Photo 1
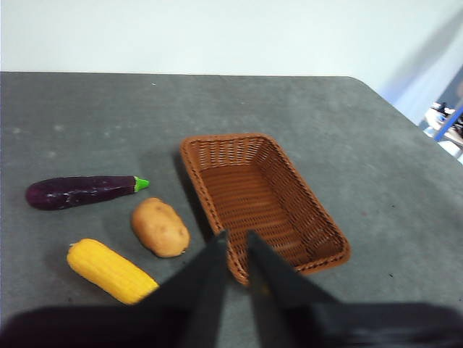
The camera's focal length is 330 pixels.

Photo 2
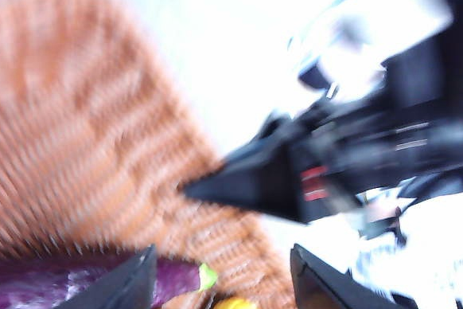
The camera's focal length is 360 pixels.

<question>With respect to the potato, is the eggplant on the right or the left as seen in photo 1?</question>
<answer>left</answer>
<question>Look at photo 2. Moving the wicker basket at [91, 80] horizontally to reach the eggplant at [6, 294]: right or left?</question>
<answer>left</answer>
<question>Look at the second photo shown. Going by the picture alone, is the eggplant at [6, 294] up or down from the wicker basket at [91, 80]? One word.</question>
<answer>down</answer>
